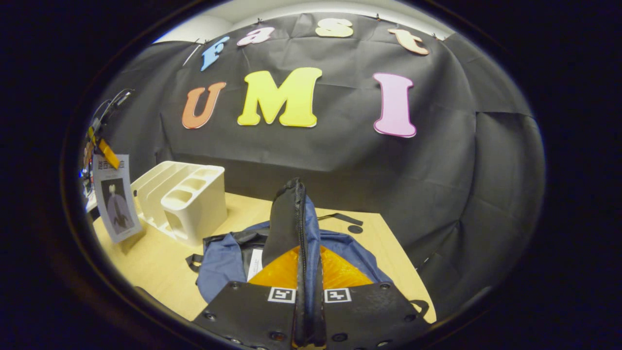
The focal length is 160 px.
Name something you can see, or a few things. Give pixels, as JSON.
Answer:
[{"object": "schoolbag", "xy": [283, 223]}]

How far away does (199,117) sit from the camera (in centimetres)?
63.0

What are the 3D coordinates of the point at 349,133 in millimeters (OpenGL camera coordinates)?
(153, 231, -538)

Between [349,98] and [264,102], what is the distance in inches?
13.83

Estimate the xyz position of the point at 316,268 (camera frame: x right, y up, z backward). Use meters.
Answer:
(0.006, -0.064, -0.101)

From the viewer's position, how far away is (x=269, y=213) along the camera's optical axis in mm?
596

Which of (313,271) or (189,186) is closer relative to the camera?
(313,271)

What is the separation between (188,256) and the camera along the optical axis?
0.287 meters

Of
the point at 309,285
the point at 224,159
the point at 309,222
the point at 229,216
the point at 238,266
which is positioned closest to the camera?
the point at 309,285

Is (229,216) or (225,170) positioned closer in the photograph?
(229,216)

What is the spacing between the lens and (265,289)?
66 mm

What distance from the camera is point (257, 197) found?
709 millimetres

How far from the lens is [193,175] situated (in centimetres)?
40.9

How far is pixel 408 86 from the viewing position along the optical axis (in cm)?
39.4

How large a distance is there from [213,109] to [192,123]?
6.98 inches

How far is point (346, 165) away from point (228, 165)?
521 mm

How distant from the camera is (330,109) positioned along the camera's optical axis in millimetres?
527

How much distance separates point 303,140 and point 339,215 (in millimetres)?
365
